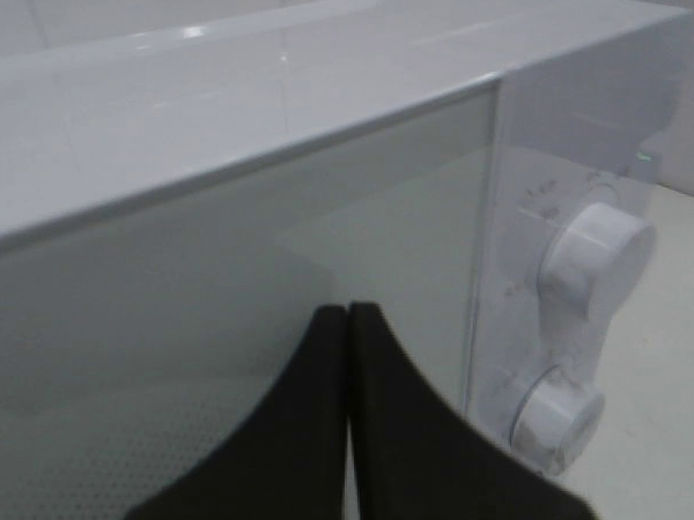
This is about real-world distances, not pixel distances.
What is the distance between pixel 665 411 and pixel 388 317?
282 mm

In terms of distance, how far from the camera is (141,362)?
99 mm

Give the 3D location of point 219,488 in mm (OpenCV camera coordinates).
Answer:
(-14, 24, 62)

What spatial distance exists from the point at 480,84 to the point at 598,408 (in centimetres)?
13.4

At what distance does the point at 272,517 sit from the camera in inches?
2.18

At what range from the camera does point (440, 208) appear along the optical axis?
0.131 metres

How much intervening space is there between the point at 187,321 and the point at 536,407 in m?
0.134

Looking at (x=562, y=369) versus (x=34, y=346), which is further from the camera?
(x=562, y=369)

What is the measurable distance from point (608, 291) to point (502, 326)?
31 mm

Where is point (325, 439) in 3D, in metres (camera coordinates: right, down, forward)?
(-0.003, 0.023, 0.073)

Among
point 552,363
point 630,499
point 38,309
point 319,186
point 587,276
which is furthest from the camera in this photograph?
point 630,499

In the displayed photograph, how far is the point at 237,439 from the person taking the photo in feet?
0.243

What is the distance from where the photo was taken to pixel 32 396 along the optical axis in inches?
3.51

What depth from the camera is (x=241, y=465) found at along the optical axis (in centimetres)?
6.8

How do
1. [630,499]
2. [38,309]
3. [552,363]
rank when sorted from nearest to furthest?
[38,309] < [552,363] < [630,499]

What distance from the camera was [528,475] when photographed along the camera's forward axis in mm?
64

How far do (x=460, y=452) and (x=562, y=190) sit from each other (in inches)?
4.25

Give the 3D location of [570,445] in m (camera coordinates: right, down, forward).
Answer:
(0.075, 0.062, 0.196)

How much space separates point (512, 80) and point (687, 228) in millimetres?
457

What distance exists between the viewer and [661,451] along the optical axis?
323 millimetres

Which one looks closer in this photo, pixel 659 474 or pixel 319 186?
pixel 319 186

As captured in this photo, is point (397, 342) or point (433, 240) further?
point (433, 240)

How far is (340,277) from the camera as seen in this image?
12.1 centimetres
